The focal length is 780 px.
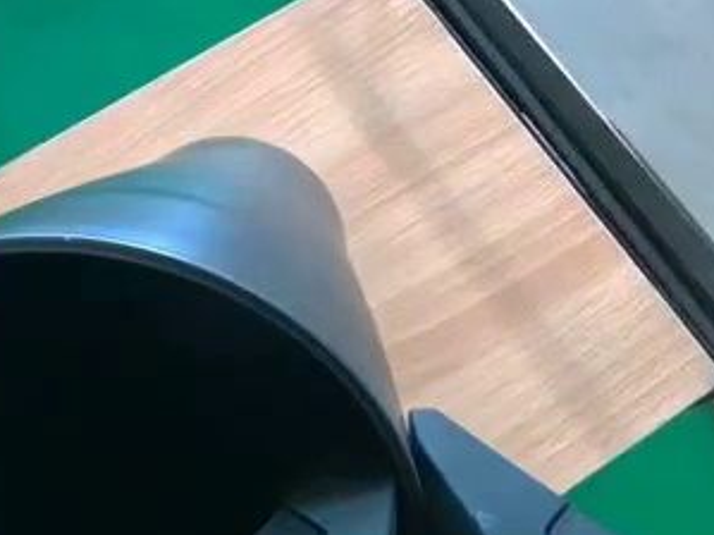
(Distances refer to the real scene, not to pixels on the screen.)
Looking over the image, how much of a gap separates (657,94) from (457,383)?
4.121 ft

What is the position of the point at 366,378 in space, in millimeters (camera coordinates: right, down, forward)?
(1, 12, 84)

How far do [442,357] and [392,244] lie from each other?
0.137 feet

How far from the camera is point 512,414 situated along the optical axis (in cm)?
24.7

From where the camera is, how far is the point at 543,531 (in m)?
0.069

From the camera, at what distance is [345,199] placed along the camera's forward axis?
0.271 meters

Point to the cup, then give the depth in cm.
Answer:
[63, 431], 14.3 cm

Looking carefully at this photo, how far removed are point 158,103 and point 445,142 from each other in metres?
0.104

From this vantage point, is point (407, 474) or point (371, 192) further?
point (371, 192)

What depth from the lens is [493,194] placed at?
0.268 meters

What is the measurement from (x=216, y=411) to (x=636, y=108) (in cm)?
133.1

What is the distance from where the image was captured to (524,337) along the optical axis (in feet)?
0.835

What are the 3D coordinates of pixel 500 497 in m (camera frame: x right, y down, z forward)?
(0.014, 0.023, 0.076)

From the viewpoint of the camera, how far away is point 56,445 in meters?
0.140

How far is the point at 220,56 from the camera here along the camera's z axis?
0.945 feet

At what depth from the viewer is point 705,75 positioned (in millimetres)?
1370

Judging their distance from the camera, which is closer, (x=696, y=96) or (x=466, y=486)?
(x=466, y=486)

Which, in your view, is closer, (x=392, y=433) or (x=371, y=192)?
(x=392, y=433)
